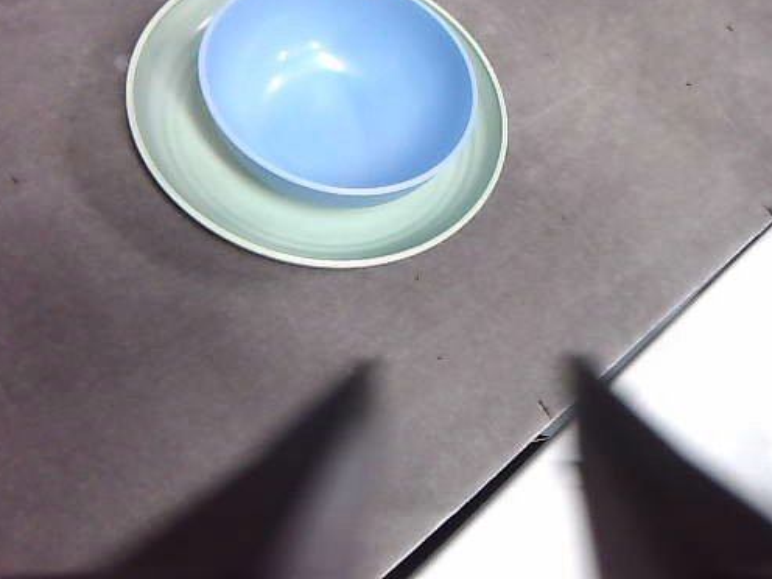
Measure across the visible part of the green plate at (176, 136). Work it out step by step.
Physical span ≈ 20.5 cm
Edge pixels: (128, 112), (505, 112)
Span in pixels = 505 − 128 = 377 px
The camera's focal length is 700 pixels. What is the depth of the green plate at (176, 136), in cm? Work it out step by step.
Depth = focal length × physical span / span in pixels = 700 × 20.5 / 377 = 38.1 cm
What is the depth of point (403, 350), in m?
0.36
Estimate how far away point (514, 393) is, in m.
0.36
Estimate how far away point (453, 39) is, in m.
0.40
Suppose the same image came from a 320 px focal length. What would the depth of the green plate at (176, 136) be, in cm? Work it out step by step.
Depth = focal length × physical span / span in pixels = 320 × 20.5 / 377 = 17.4 cm
